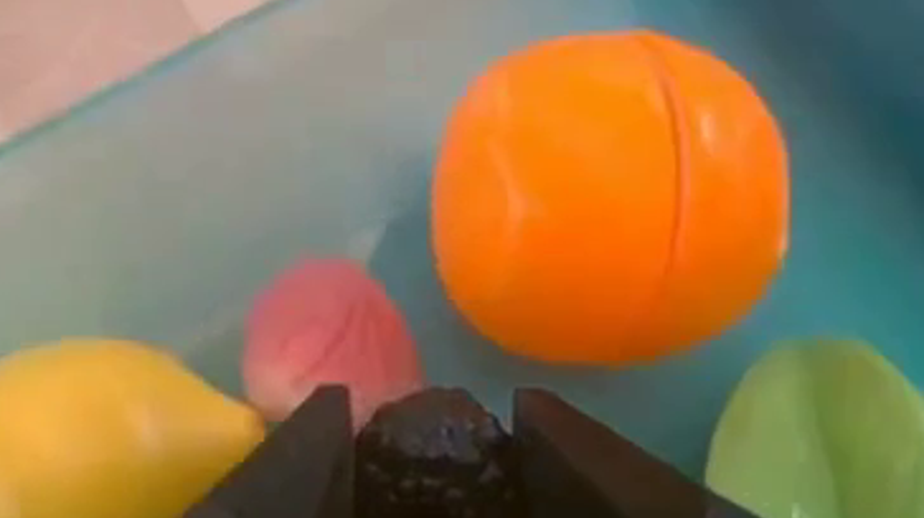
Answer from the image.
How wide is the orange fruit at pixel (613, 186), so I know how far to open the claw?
~5.2 cm.

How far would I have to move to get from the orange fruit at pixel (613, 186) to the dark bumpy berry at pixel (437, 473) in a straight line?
~5.0 cm.

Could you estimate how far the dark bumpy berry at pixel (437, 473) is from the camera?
~9.4 cm.

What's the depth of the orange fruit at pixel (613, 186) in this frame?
~11.6 cm.

